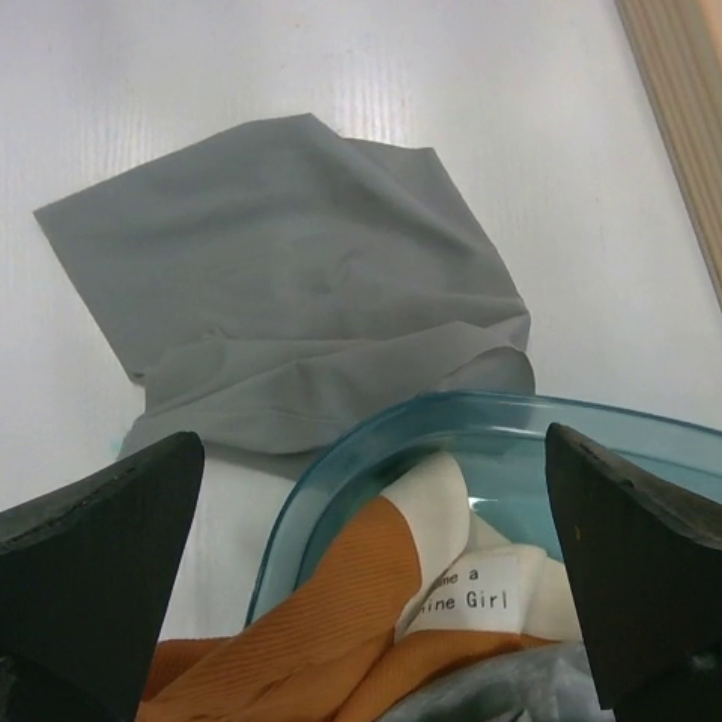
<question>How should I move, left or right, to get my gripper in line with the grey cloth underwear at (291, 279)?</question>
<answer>left</answer>
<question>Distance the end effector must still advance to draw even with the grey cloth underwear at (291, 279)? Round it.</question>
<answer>5 in</answer>
